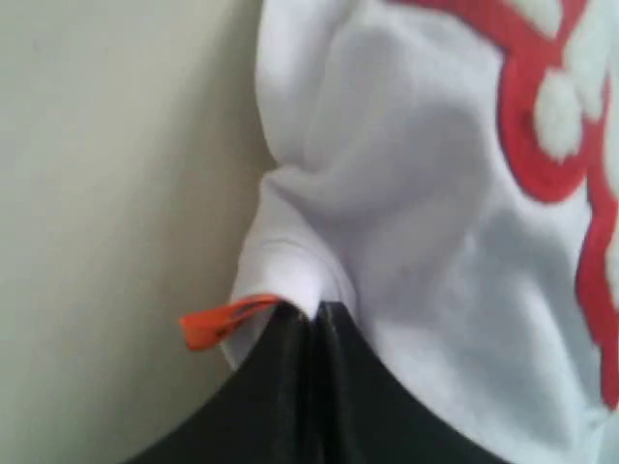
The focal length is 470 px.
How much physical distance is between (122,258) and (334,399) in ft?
0.307

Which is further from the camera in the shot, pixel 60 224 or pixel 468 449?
pixel 60 224

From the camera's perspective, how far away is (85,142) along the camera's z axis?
0.142m

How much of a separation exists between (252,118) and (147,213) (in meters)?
0.046

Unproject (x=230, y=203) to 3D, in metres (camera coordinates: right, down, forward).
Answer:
(-0.025, -0.002, 0.156)

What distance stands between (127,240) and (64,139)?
0.034 metres

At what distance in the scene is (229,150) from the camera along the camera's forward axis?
0.511 ft

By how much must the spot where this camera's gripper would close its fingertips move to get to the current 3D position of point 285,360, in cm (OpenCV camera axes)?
(-0.6, -0.5, -3.3)

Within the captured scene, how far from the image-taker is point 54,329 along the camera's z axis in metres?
0.140

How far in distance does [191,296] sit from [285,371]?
78mm

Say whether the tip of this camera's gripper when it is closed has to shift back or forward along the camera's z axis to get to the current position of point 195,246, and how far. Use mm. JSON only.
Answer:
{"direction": "forward", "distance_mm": 35}

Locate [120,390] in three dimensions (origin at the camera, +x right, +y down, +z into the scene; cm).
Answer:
(-5.7, 5.4, 14.6)

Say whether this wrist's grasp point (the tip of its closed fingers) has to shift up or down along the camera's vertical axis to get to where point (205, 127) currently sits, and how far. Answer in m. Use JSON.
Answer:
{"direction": "up", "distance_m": 0.059}

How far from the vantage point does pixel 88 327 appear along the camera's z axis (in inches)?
5.67

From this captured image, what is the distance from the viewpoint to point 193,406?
0.151 metres

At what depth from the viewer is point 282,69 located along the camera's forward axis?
151mm

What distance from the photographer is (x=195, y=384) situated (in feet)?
0.500

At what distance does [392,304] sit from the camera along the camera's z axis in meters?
0.146

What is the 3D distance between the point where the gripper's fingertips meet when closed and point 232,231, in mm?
52

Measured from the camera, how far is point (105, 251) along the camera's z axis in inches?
5.73

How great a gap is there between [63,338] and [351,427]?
0.355ft

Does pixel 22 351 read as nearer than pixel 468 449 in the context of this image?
No

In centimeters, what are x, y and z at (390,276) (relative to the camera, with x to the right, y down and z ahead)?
(2.5, 2.0, 14.6)

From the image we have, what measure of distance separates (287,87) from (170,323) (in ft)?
0.274
